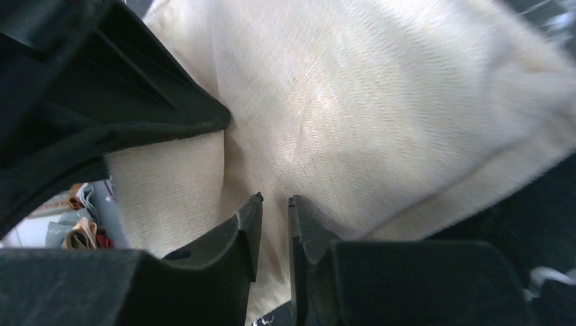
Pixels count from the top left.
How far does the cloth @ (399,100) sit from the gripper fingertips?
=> 7.6 cm.
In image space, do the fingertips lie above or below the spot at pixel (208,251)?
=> Above.
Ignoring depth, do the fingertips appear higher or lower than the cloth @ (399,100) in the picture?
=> Lower.
